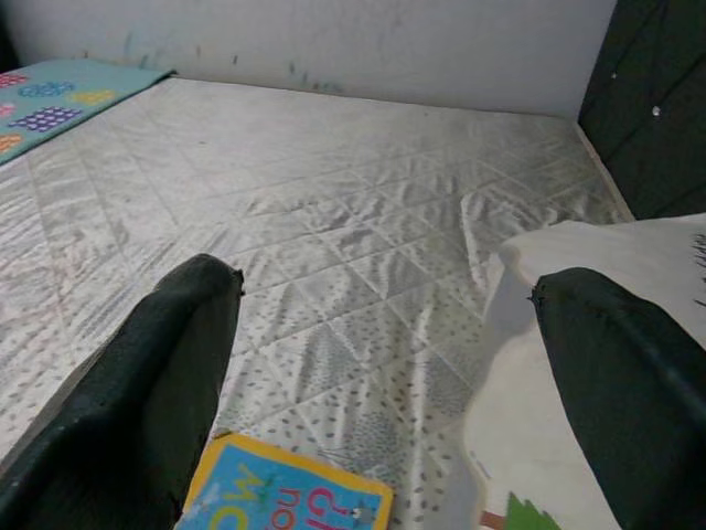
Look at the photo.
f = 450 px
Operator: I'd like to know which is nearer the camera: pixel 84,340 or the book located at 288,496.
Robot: the book located at 288,496
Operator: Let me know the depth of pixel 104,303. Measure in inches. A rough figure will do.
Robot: around 24 in
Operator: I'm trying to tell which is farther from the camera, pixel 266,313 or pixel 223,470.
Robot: pixel 266,313
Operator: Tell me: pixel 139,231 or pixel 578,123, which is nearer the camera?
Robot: pixel 139,231
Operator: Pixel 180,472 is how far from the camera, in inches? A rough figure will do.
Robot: around 3 in
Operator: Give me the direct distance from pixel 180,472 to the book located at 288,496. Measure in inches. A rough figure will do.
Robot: around 15 in
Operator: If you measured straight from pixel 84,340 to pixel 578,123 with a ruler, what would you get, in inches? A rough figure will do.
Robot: around 47 in
